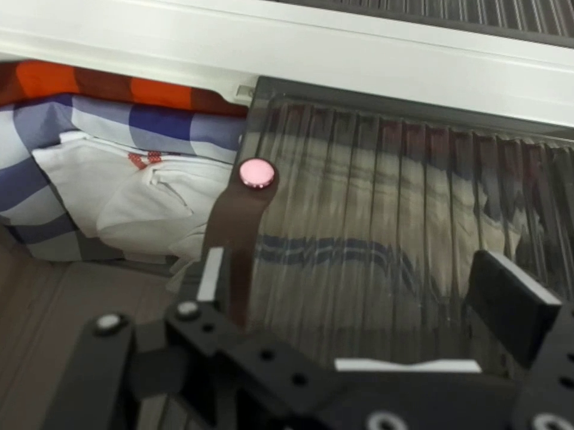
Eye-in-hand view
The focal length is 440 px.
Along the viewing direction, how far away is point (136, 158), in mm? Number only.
316
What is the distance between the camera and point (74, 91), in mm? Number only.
295
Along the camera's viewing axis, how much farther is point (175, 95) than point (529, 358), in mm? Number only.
149
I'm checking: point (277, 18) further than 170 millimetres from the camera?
Yes
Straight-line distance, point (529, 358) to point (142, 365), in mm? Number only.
111
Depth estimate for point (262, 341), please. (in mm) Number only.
95
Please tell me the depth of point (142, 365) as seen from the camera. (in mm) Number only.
106
